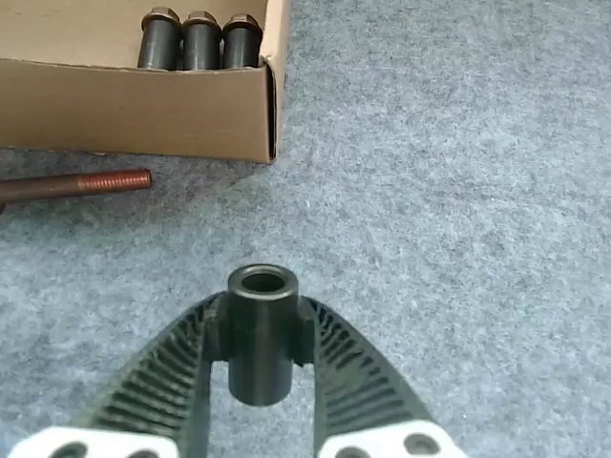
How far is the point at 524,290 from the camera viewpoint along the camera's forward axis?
7.14 inches

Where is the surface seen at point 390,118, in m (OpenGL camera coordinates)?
(0.046, 0.050, -0.214)

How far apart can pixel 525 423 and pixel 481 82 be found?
6.30 inches

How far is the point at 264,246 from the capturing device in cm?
18.5

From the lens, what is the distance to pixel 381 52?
0.757ft

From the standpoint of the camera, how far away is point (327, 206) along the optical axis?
0.194m

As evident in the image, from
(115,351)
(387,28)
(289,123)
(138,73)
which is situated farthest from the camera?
(387,28)

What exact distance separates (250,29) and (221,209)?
0.089m

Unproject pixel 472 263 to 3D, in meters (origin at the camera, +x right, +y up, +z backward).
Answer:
(0.074, -0.018, -0.185)

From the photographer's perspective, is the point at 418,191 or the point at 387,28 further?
the point at 387,28

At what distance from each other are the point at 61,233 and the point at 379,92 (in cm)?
16.2

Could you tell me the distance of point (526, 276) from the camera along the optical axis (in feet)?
0.604

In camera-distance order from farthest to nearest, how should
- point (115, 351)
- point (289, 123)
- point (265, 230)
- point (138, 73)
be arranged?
point (289, 123) → point (265, 230) → point (115, 351) → point (138, 73)

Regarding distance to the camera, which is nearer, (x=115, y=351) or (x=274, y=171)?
(x=115, y=351)

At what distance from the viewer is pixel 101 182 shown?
0.608 ft

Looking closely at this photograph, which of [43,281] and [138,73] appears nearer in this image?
[138,73]

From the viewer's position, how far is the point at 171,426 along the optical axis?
79 millimetres

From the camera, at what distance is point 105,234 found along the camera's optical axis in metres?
0.184

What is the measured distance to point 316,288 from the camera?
0.179 metres

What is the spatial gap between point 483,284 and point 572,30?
6.46 inches

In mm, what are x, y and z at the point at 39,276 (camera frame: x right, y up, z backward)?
(-105, -22, -176)

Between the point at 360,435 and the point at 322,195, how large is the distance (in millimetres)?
131

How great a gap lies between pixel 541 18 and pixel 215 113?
20.0 centimetres
